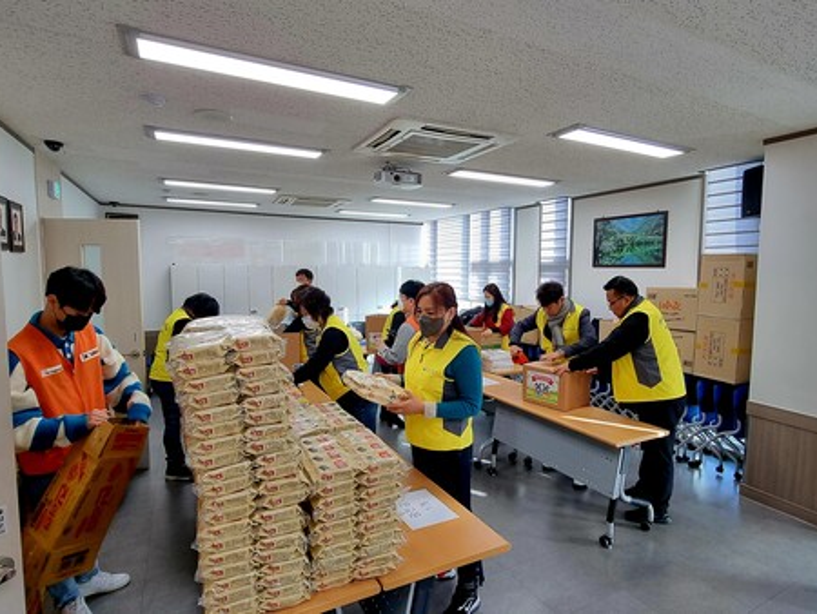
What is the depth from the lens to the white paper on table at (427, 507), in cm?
189.5
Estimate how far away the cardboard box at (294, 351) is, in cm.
490.2
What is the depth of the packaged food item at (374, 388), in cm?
216.0
